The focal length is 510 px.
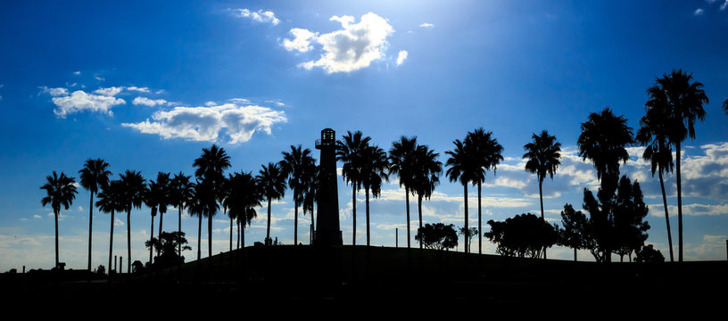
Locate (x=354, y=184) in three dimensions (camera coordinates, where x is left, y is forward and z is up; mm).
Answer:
(1152, 62281, -2908)

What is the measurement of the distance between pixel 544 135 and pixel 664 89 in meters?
18.6

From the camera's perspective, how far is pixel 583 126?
5466 cm

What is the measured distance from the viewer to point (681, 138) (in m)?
43.8

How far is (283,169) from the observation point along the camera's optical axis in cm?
7525

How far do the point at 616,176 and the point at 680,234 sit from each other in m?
13.0

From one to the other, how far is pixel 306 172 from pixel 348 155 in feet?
47.3

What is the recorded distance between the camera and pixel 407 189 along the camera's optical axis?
62312 millimetres

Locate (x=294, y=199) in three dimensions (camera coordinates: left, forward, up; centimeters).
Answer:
(1028, 7531, -577)

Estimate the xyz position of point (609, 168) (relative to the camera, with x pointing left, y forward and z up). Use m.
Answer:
(-25.89, 53.34, -0.80)

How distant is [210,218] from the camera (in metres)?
78.4

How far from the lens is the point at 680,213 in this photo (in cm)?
4194

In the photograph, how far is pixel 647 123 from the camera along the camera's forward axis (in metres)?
46.2

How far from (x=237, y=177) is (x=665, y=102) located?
5509 cm

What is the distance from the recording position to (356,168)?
2442 inches

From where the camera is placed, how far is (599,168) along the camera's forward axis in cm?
5356
